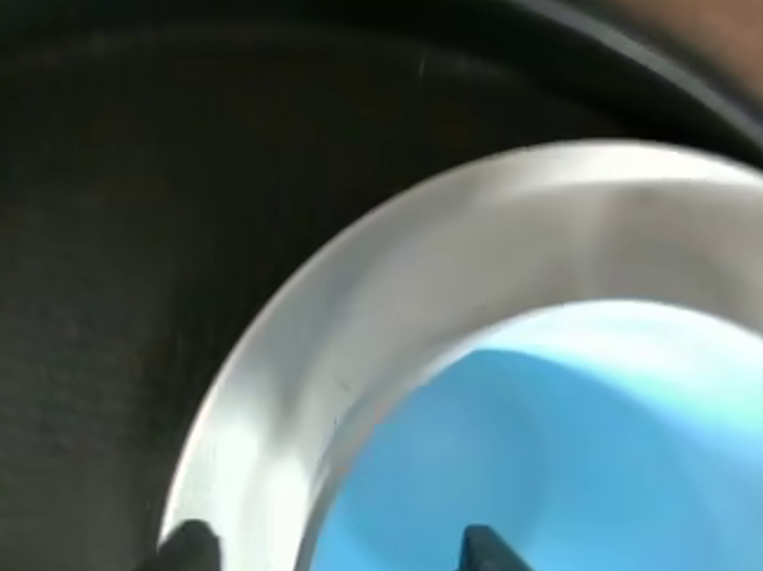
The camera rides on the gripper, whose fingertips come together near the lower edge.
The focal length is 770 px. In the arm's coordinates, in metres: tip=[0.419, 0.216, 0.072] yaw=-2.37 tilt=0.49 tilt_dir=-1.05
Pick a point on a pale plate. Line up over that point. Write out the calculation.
Pale plate: pixel (254, 389)
Spot straight below the gripper: (295, 476)
Offset right in the picture ~ -0.007 m
Offset up in the picture ~ 0.015 m
Picture right, in the arm's axes = (cos(yaw), sin(yaw)) = (cos(-2.37), sin(-2.37)) = (-0.717, -0.697)
Picture up, in the arm's axes = (-sin(yaw), cos(yaw)) = (0.697, -0.717)
Move = offset right * picture right + offset up * picture up = -0.007 * (-0.717, -0.697) + 0.015 * (0.697, -0.717) = (0.015, -0.006) m
Target = tip + move = (0.419, 0.216) + (0.015, -0.006) = (0.434, 0.210) m
Distance to move = sqrt(0.015**2 + (-0.006)**2) = 0.016 m
Lined up before moving (within 0.02 m)? 0.016 < 0.02, so yes
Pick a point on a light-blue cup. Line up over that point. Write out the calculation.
Light-blue cup: pixel (619, 496)
Spot straight below the gripper: (295, 476)
Offset right in the picture ~ 0.072 m
Offset up in the picture ~ -0.009 m
Picture right, in the arm's axes = (cos(yaw), sin(yaw)) = (cos(-2.37), sin(-2.37)) = (-0.717, -0.697)
Picture up, in the arm's axes = (-sin(yaw), cos(yaw)) = (0.697, -0.717)
Move = offset right * picture right + offset up * picture up = 0.072 * (-0.717, -0.697) + (-0.009) * (0.697, -0.717) = (-0.058, -0.044) m
Target = tip + move = (0.419, 0.216) + (-0.058, -0.044) = (0.361, 0.172) m
Distance to move = sqrt((-0.058)**2 + (-0.044)**2) = 0.073 m
Lined up before moving (within 0.02 m)? 0.073 >= 0.02, so no
